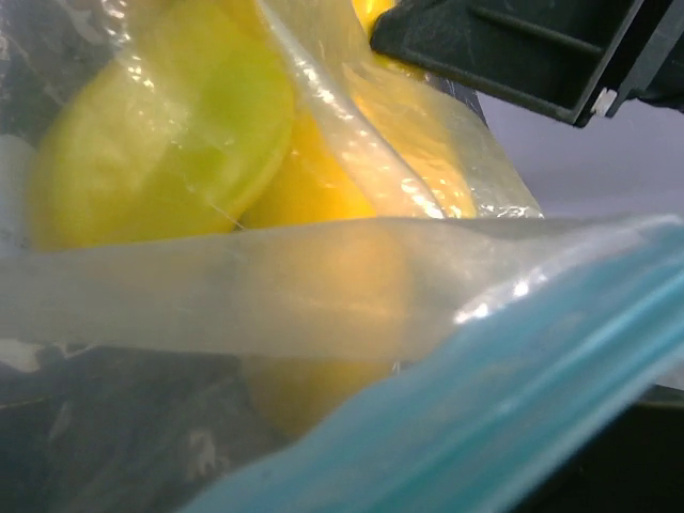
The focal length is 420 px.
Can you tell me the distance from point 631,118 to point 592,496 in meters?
0.567

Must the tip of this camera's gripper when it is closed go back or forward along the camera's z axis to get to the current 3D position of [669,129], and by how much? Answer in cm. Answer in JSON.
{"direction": "forward", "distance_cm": 33.8}

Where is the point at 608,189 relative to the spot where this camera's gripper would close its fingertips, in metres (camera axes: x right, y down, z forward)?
(0.373, -0.113, 0.412)

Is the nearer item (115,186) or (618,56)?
(115,186)

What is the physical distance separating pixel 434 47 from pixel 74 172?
13.4 centimetres

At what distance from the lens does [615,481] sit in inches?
2.46

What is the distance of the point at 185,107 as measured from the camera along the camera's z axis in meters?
0.143

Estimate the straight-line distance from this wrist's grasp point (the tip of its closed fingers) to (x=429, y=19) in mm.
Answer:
116

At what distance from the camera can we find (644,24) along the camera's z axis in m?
0.147

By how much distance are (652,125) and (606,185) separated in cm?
9.0

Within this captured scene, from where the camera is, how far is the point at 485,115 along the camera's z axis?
527mm

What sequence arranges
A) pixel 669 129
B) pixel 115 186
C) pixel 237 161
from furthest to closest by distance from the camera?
pixel 669 129, pixel 237 161, pixel 115 186

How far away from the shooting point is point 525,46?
0.156 meters

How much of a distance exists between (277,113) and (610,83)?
0.409ft

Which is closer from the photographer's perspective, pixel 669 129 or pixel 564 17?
pixel 564 17

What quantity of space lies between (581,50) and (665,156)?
478 millimetres

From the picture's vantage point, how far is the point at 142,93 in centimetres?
13.6

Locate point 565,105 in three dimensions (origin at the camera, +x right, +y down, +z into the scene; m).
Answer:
(0.090, -0.060, 0.160)

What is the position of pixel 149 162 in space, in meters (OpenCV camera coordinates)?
(-0.060, -0.031, 0.134)

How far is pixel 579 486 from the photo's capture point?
0.229 feet

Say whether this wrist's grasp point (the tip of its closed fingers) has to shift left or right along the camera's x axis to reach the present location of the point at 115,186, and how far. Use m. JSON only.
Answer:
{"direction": "left", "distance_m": 0.065}

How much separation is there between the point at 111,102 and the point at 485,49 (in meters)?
0.135

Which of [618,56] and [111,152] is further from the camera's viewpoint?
[618,56]

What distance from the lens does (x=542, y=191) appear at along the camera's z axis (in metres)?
0.597

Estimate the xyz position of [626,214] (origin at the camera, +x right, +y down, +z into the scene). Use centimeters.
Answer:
(40.4, -6.2, 57.1)

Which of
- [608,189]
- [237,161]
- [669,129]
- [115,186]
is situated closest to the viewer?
[115,186]

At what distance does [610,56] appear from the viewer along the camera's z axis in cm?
15.1
